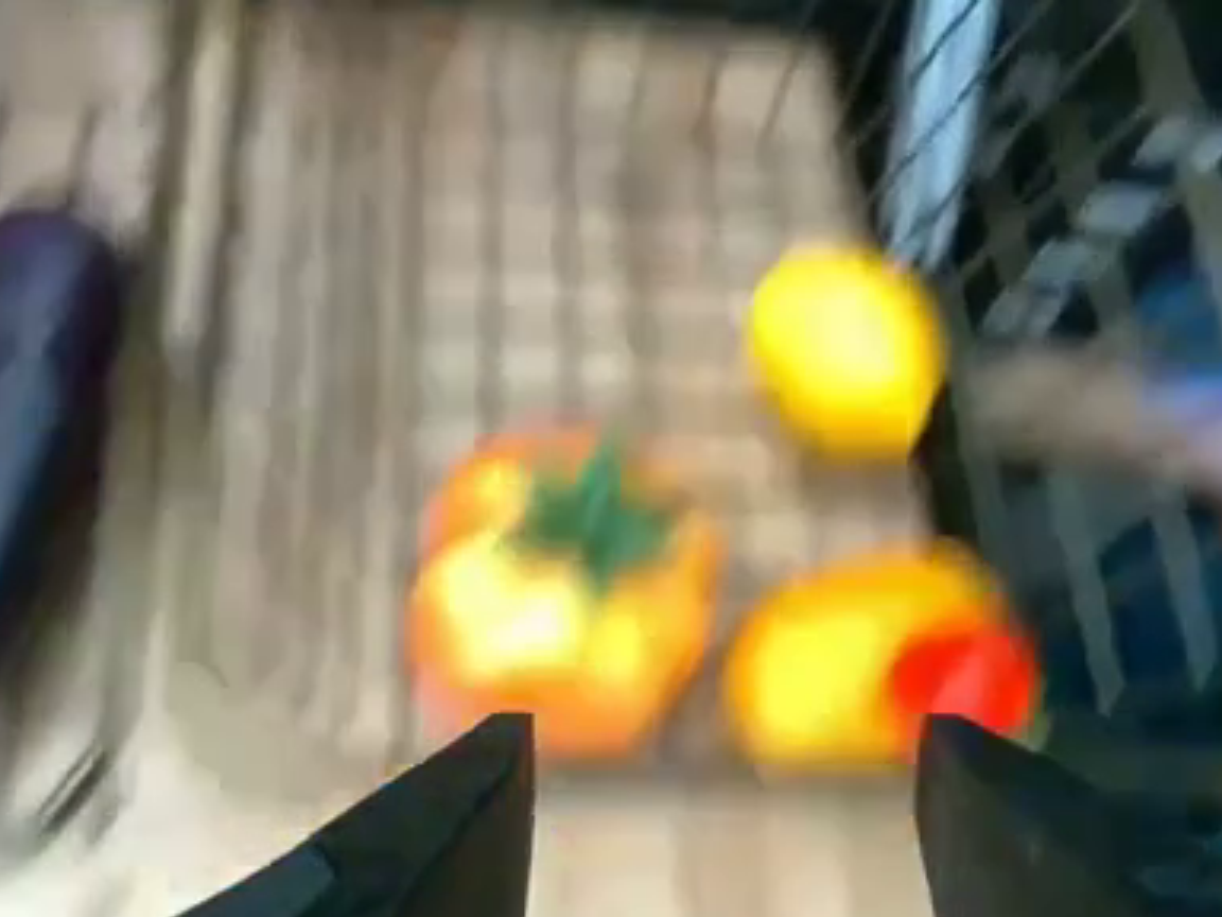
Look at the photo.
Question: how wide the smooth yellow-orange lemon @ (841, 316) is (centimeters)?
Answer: 6 centimetres.

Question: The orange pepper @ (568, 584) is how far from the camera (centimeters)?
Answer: 24 centimetres.

